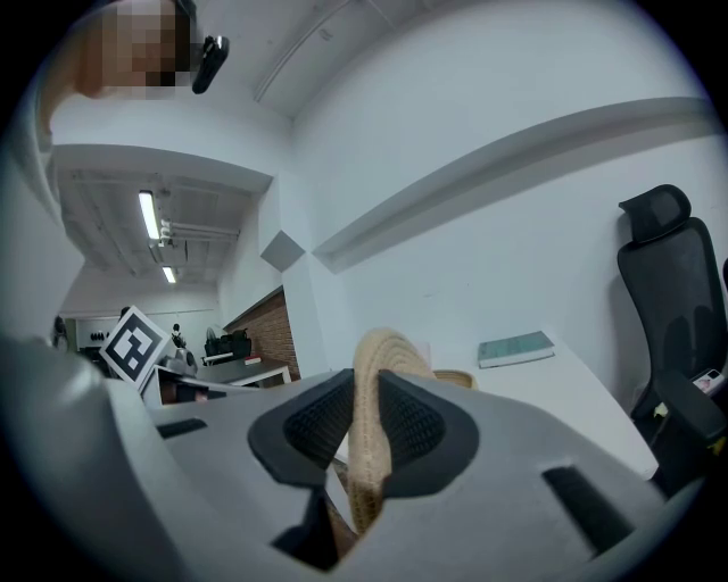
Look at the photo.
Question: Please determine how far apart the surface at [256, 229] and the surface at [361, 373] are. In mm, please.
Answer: 2453

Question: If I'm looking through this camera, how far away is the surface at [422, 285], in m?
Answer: 0.767

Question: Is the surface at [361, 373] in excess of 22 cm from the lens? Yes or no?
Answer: no

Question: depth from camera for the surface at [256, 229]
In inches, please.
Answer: 77.0

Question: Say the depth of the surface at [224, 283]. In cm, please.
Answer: 370.2

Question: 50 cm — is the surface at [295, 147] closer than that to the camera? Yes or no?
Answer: no

